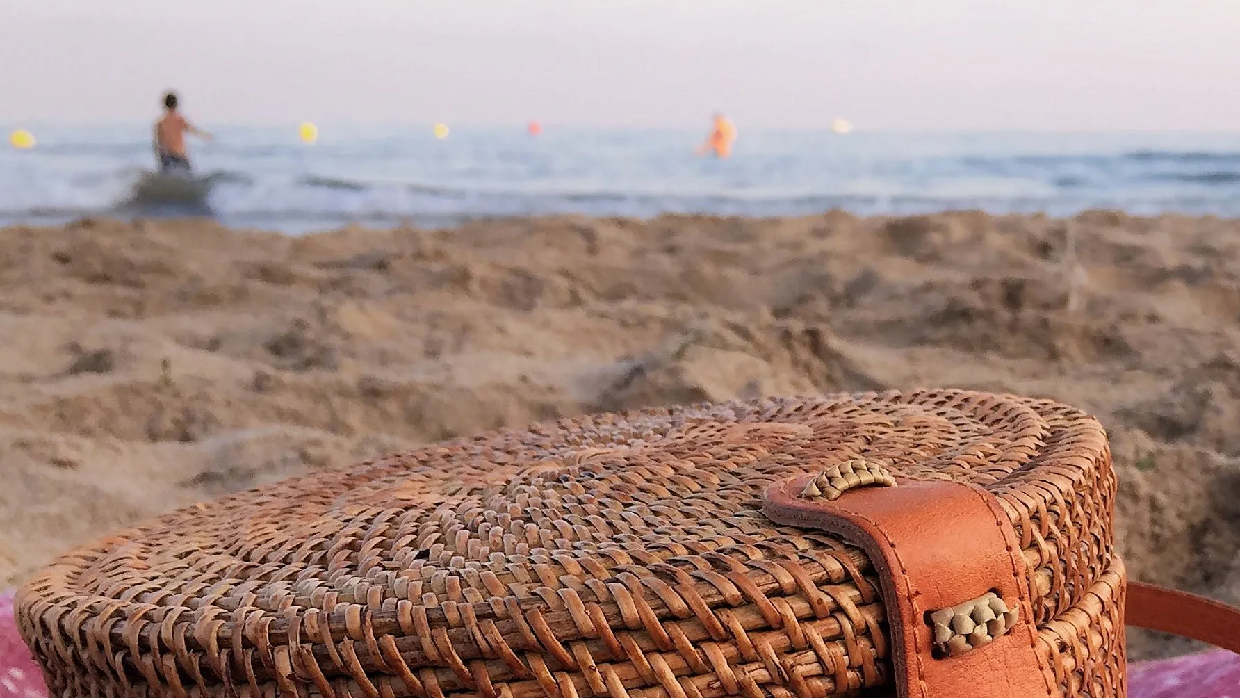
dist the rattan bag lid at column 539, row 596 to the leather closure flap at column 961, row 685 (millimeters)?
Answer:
71
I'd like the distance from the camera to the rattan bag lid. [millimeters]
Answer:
320
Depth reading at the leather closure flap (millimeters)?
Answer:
332
